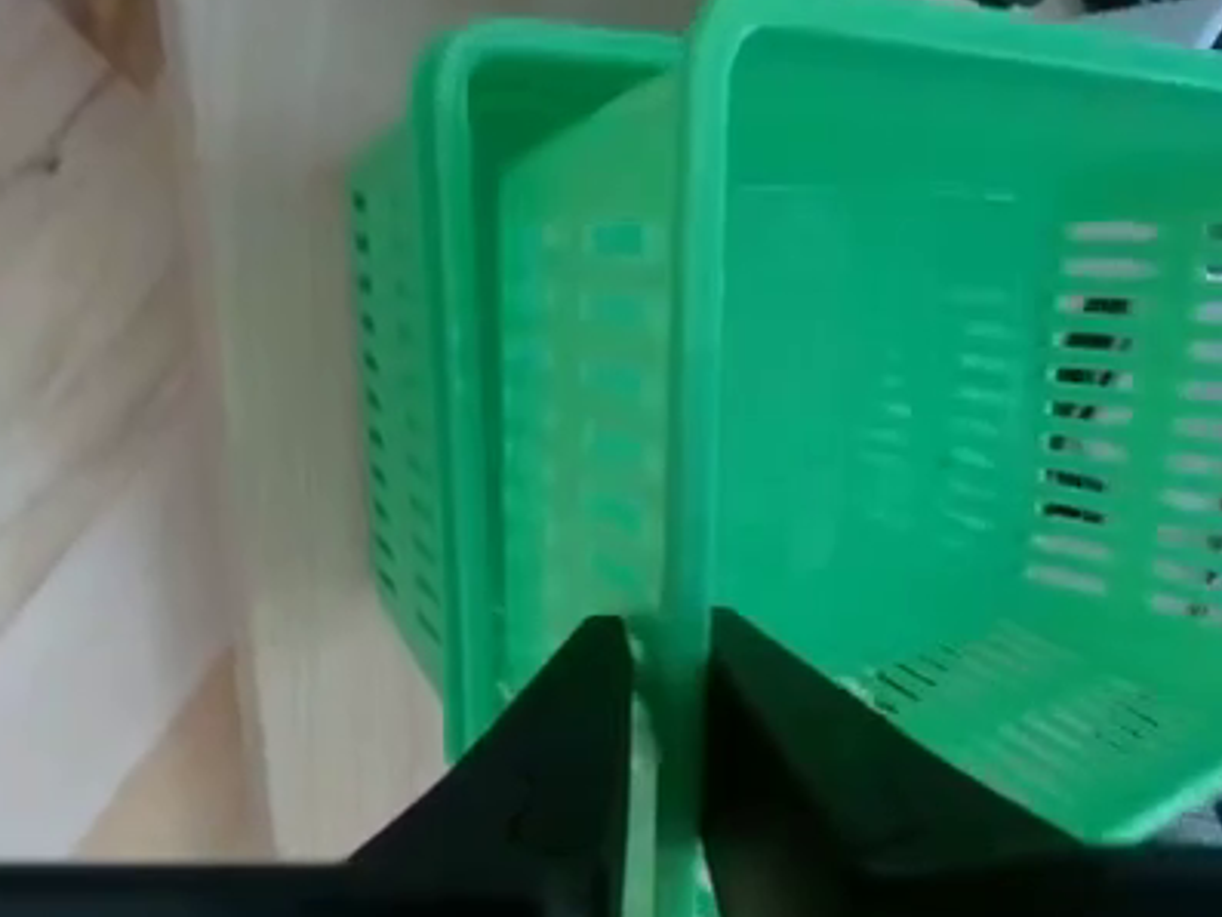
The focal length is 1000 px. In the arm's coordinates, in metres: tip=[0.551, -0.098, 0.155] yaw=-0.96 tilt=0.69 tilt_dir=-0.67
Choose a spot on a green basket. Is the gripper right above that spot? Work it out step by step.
Green basket: pixel (1004, 389)
Going straight down, the gripper lands at: (432, 572)
Gap right in the picture ≈ 0.144 m
Gap up in the picture ≈ 0.019 m
Picture right, in the arm's axes = (cos(yaw), sin(yaw)) = (cos(-0.96), sin(-0.96)) = (0.574, -0.819)
Picture up, in the arm's axes = (-sin(yaw), cos(yaw)) = (0.819, 0.574)
Move = gap right * picture right + gap up * picture up = 0.144 * (0.574, -0.819) + 0.019 * (0.819, 0.574) = (0.098, -0.107) m
Target = tip + move = (0.551, -0.098) + (0.098, -0.107) = (0.649, -0.205) m
Distance to move = sqrt(0.098^2 + (-0.107)^2) = 0.145 m
Lined up (within 0.02 m)? 0.145 >= 0.02, so no
